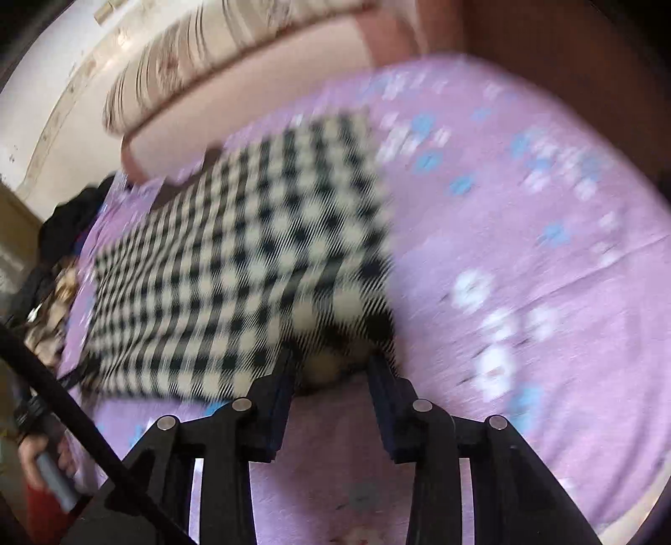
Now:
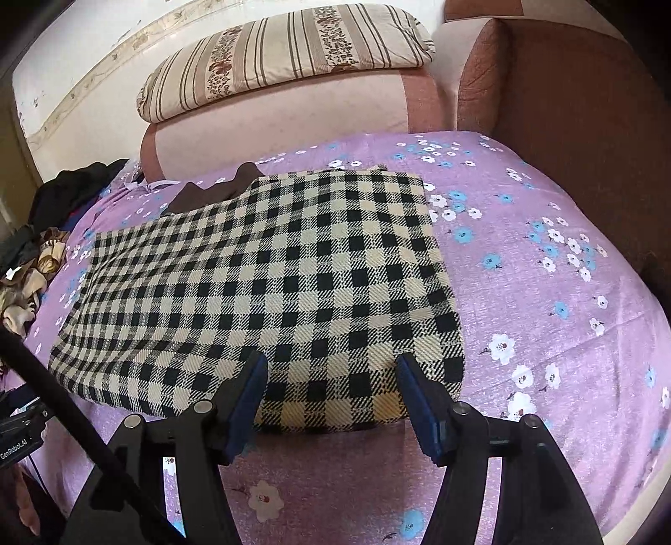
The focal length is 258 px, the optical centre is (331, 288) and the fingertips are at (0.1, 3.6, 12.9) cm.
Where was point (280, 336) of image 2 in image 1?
[260, 302]
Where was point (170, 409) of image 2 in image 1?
[177, 393]
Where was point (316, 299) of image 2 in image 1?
[293, 259]
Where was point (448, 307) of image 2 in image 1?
[388, 249]
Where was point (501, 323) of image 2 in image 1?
[471, 258]
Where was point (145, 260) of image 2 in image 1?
[144, 261]
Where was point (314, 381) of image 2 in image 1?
[285, 339]
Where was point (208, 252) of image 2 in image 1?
[192, 238]
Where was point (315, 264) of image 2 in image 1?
[287, 224]
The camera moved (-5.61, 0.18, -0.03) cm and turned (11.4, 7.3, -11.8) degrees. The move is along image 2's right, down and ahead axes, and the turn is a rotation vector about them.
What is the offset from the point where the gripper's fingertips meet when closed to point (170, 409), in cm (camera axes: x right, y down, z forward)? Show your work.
Match in image 1: (177, 393)
Lens distortion: too large to triangulate
Estimated depth ≈ 13.7 cm
Right of the camera ≈ -11.0 cm
Down from the camera ≈ 8.3 cm
Offset = (right, down, depth) − fingertips = (-11.0, 8.3, 13.7) − (0.1, 3.6, 12.9) = (-11.1, 4.7, 0.8) cm
If I closed now, would that point be between the fingertips? no
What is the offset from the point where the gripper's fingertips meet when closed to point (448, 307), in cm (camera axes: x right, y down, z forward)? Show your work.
Match in image 1: (388, 249)
Lens distortion: too large to triangulate
Estimated depth ≈ 14.6 cm
Right of the camera ≈ 7.2 cm
Down from the camera ≈ 1.2 cm
Offset = (right, down, depth) − fingertips = (7.2, 1.2, 14.6) − (0.1, 3.6, 12.9) = (7.1, -2.4, 1.7) cm
If I closed now, would that point be between the fingertips? no
